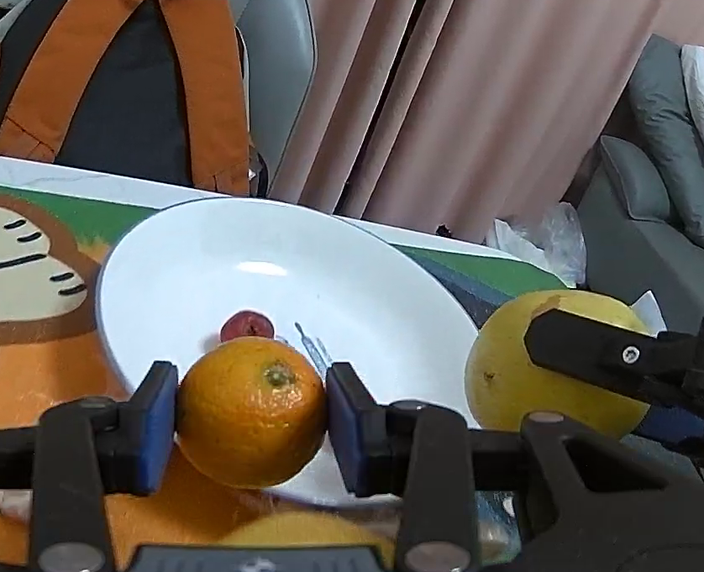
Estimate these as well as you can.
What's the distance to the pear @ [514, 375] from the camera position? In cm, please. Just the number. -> 20.2
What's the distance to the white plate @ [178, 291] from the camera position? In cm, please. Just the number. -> 31.5
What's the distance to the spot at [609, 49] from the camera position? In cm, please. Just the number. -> 174.3
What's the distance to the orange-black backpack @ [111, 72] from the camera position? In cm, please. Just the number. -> 57.3
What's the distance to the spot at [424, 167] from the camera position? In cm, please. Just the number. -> 179.6
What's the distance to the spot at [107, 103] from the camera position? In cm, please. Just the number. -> 56.5
